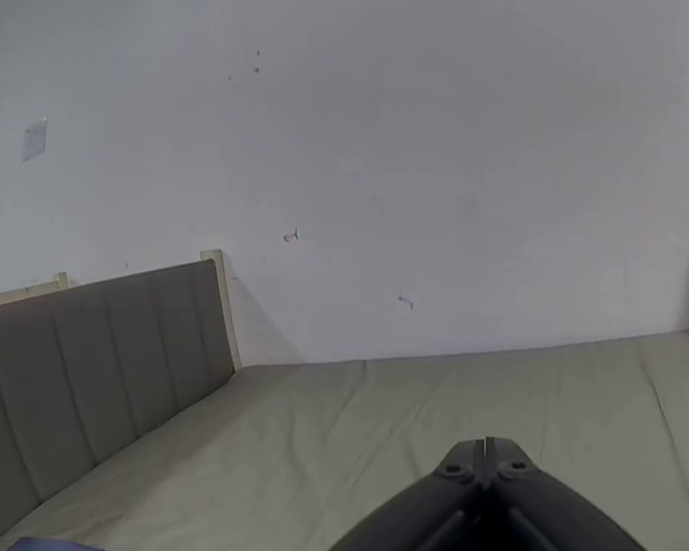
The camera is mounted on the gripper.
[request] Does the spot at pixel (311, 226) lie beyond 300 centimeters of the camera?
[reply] Nope.
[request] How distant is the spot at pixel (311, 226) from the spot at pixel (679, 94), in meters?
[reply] 1.191
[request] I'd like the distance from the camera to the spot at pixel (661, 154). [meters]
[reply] 0.928
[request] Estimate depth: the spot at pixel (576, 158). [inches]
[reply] 40.0
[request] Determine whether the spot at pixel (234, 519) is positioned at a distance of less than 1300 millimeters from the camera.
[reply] Yep.
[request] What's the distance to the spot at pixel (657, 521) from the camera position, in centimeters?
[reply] 35.1
